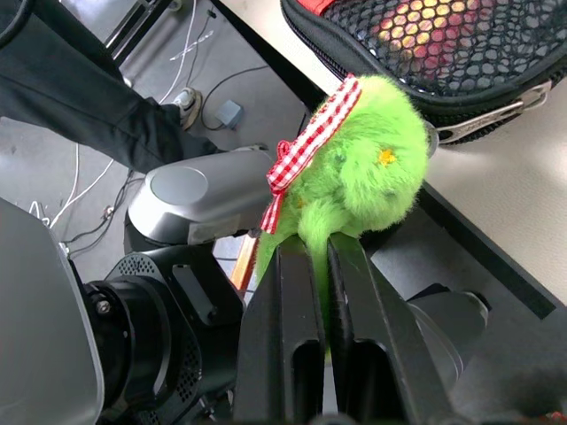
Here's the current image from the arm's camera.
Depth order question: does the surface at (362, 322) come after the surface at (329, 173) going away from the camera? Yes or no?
no
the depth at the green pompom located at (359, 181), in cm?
8.6 cm
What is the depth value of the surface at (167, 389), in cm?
16.0 cm
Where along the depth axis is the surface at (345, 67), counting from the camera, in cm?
16.6 cm
